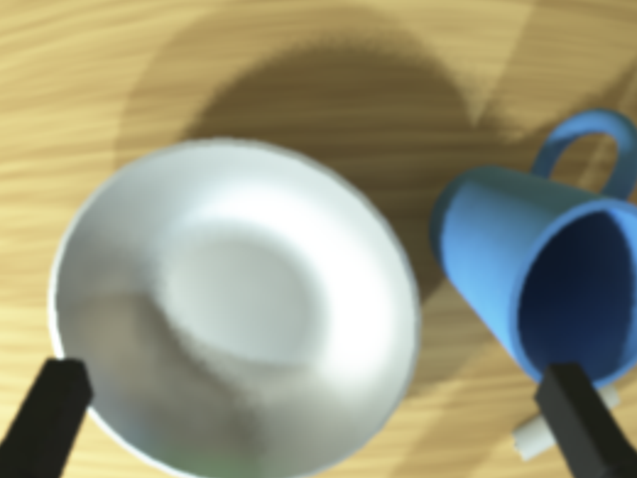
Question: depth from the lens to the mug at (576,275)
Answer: about 7.9 inches

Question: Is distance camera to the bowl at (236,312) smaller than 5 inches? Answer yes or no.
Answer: no

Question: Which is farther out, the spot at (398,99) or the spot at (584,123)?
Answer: the spot at (398,99)

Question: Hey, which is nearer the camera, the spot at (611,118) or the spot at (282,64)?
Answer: the spot at (611,118)

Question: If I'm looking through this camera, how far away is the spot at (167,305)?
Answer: about 9.8 inches

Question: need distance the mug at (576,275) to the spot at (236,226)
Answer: about 6.4 inches

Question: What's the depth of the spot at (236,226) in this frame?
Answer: about 9.4 inches

